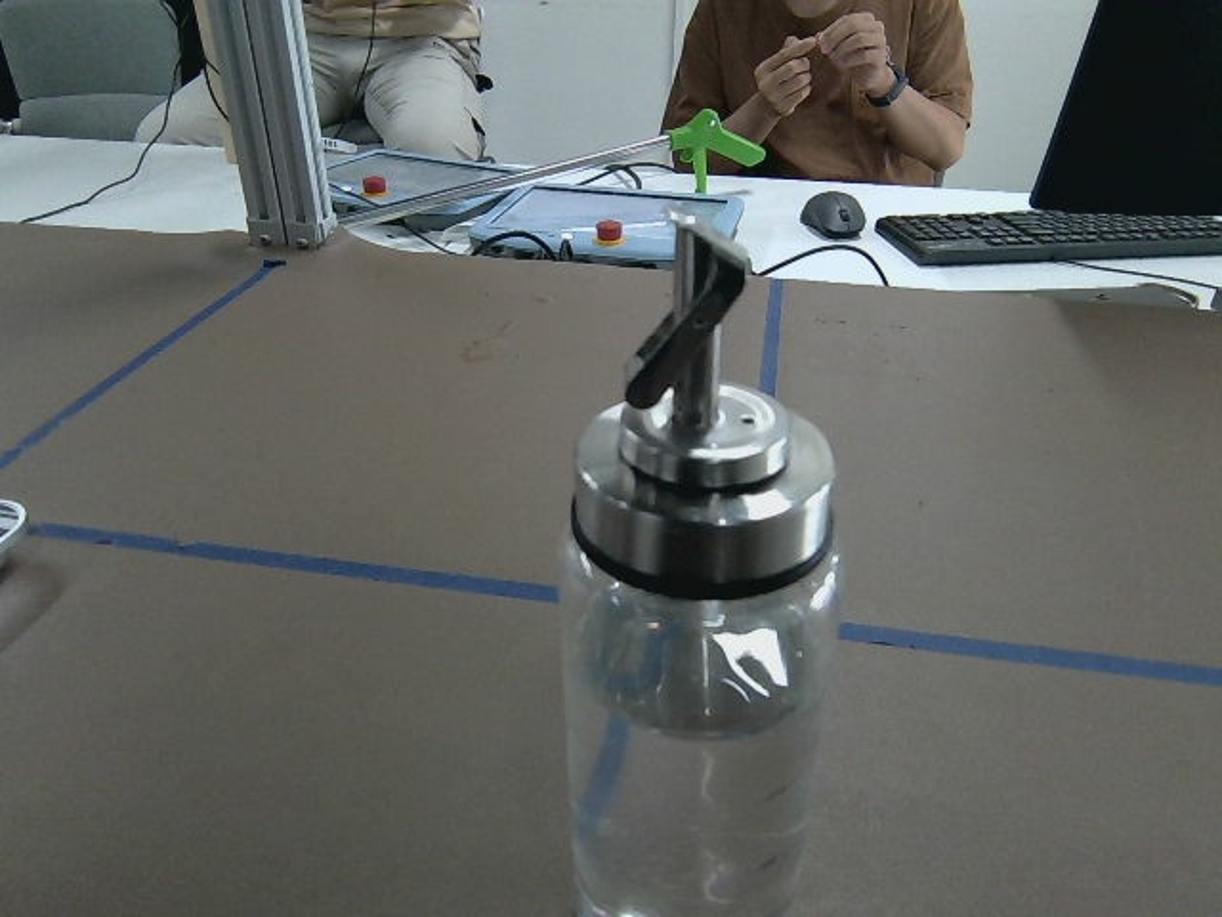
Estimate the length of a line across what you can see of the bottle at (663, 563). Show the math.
Actual size ≈ 5.5 cm
Endpoints: (564, 563), (839, 563)
Size in the image = 839 - 564 = 275 px
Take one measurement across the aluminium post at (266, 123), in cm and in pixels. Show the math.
Actual size ≈ 6.8 cm
Endpoints: (230, 129), (317, 116)
Size in the image = sqrt((317 - 230)^2 + (129 - 116)^2) = 88 px
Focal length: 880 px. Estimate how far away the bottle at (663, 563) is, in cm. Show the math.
Depth = focal length * actual size / size in the image = 880 * 5.5 / 275 = 17.6 cm
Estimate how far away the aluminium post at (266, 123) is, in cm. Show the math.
Depth = focal length * actual size / size in the image = 880 * 6.8 / 88 = 68.0 cm
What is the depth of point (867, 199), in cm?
124.2
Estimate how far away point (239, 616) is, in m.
0.37
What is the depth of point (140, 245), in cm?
74.4
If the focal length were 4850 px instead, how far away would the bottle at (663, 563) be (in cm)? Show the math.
Depth = focal length * actual size / size in the image = 4850 * 5.5 / 275 = 97.0 cm
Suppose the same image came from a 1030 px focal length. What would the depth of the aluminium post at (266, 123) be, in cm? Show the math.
Depth = focal length * actual size / size in the image = 1030 * 6.8 / 88 = 79.6 cm
